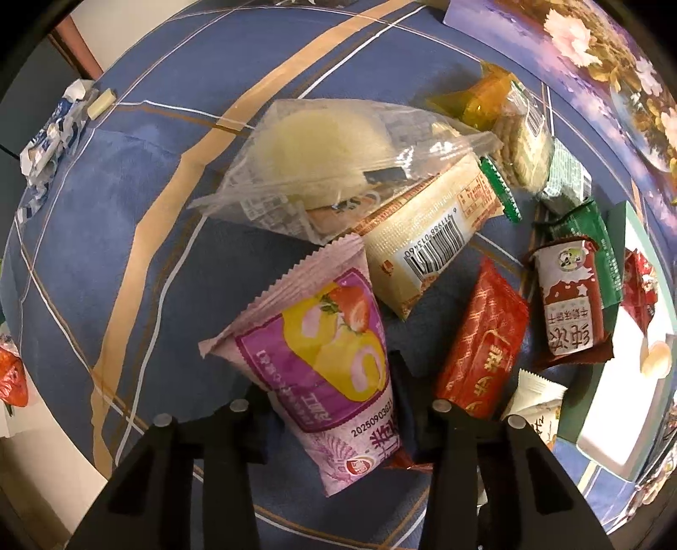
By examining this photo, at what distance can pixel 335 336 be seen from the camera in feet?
0.250

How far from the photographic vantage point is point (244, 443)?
6.3 centimetres

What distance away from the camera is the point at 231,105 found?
0.481 ft

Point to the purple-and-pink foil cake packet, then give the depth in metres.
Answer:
(325, 363), 0.075 metres

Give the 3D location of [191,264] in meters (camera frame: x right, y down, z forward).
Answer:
(-0.083, -0.014, 0.131)

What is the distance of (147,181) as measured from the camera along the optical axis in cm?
13.8

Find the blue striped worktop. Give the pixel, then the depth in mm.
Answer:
[126, 189], 137 mm

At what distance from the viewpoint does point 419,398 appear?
3.20 inches

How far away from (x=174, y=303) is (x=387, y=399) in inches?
4.85

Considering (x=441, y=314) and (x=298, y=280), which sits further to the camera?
(x=441, y=314)

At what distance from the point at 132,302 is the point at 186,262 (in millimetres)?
50

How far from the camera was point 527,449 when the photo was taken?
0.162 ft

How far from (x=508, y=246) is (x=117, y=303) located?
0.257 m

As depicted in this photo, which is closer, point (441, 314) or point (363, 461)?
point (363, 461)

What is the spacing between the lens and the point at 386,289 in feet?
0.365

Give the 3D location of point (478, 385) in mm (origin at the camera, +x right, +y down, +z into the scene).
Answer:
(70, 48, 110)

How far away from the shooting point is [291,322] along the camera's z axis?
0.075 m

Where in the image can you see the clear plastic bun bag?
(334,170)

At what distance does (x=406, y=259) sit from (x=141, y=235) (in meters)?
0.161

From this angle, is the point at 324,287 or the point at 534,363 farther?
the point at 534,363
